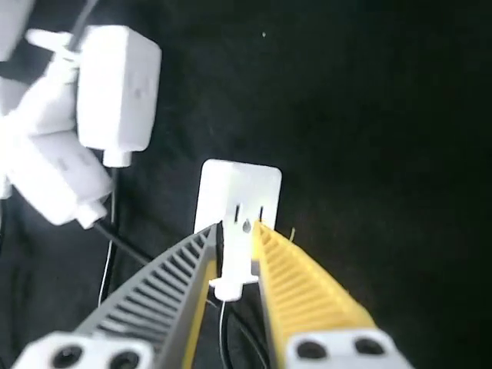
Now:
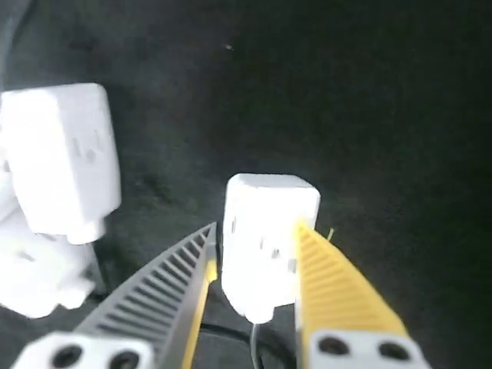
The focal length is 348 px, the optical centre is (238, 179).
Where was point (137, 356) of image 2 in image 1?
on the gripper
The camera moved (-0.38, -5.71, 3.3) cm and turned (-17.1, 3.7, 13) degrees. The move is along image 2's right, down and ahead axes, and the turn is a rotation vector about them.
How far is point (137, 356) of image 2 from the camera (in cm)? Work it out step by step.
Match in image 1: it moves with the camera, so can't triangulate
Depth by eye ≈ 7.1 cm
